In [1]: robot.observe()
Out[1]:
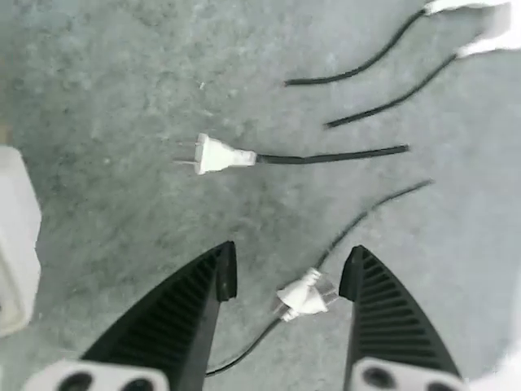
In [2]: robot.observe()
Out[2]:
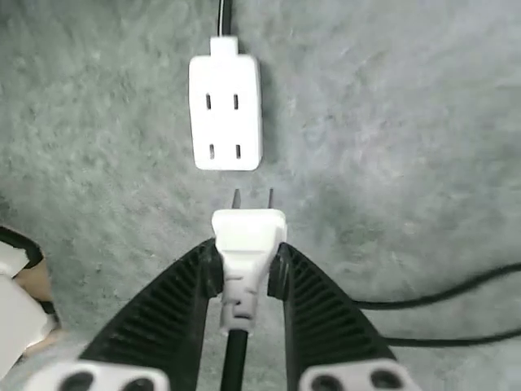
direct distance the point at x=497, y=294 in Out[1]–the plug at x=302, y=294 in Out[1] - 310 mm
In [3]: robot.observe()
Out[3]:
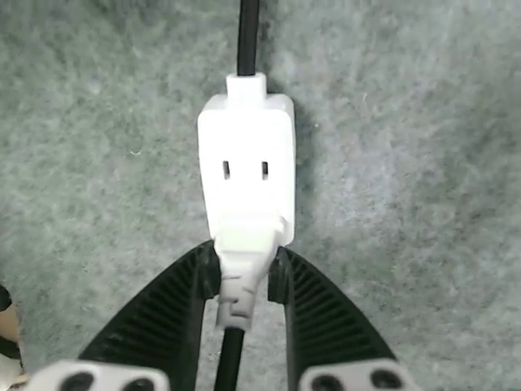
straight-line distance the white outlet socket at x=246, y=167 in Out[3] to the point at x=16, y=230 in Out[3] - 119 mm
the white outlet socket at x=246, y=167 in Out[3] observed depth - 110 mm
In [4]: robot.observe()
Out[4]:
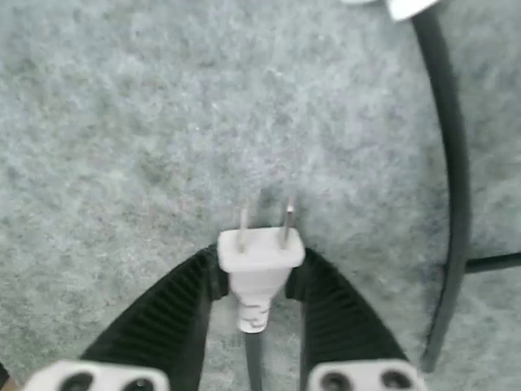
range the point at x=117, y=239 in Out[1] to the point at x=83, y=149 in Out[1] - 62 mm
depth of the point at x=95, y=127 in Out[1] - 203 mm
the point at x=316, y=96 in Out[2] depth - 172 mm
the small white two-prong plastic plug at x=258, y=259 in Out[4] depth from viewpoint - 105 mm
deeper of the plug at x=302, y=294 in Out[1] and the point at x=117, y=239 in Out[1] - the plug at x=302, y=294 in Out[1]
